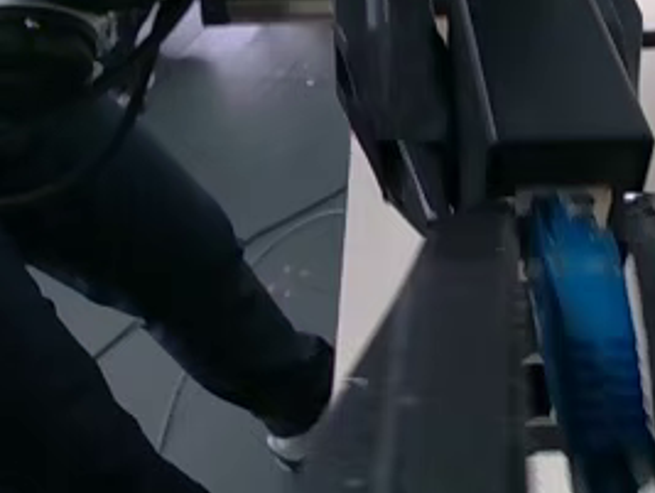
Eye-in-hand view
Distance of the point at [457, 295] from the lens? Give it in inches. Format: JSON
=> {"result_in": 3.0}
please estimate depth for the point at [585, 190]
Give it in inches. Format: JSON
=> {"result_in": 4.3}
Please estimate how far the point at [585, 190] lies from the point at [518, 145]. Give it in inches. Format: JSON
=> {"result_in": 0.4}
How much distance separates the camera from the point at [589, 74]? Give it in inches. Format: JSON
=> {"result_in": 4.6}
